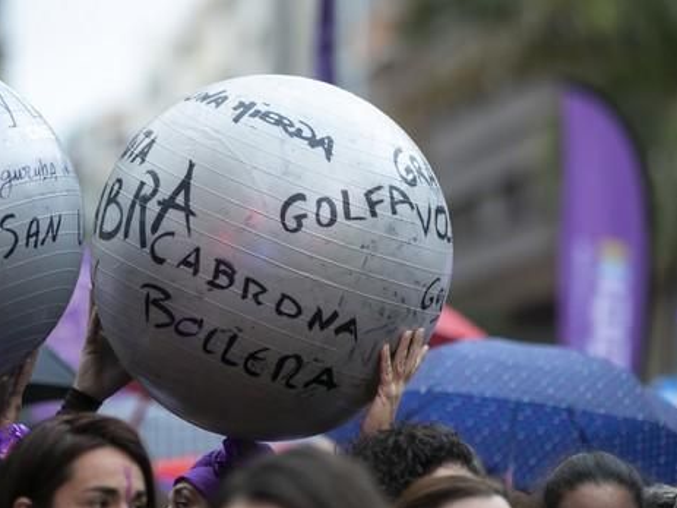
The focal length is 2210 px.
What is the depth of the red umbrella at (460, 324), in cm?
995.3
